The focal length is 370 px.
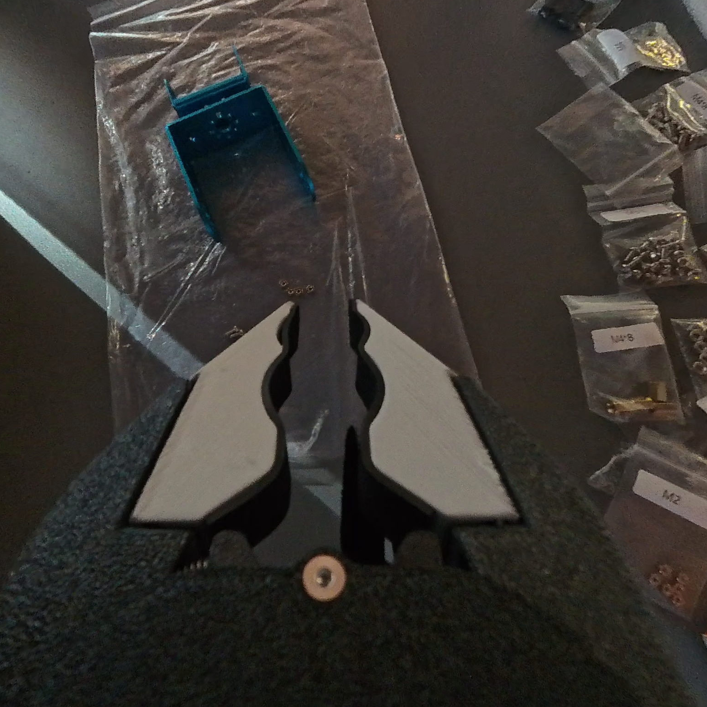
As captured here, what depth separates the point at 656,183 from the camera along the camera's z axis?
0.19 m

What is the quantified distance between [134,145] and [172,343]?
127mm

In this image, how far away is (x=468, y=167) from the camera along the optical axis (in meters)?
0.20

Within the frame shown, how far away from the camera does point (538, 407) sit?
172mm

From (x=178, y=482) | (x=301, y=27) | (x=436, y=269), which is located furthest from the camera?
(x=301, y=27)

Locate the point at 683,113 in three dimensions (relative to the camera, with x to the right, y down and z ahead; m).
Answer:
(0.169, -0.124, 0.199)

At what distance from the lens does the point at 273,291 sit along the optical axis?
18.6cm

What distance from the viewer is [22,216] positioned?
0.647ft

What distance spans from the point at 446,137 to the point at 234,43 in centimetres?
14.7

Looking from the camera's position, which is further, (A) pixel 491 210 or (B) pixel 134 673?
(A) pixel 491 210

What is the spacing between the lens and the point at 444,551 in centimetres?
6.7

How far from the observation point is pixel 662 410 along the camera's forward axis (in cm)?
16.9

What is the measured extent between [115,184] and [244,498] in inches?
8.55

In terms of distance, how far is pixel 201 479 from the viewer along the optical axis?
0.224ft

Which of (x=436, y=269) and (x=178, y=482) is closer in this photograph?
(x=178, y=482)

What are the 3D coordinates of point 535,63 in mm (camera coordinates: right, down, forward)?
(102, -165, 212)

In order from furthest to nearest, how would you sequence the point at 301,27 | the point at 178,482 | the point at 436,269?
the point at 301,27
the point at 436,269
the point at 178,482

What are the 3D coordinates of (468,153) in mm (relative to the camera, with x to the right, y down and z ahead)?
(61, -108, 201)

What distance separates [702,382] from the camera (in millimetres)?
172

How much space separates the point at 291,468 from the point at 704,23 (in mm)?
325

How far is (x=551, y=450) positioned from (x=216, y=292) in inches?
6.86

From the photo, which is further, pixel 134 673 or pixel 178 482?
pixel 178 482

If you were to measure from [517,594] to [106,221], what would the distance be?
240mm
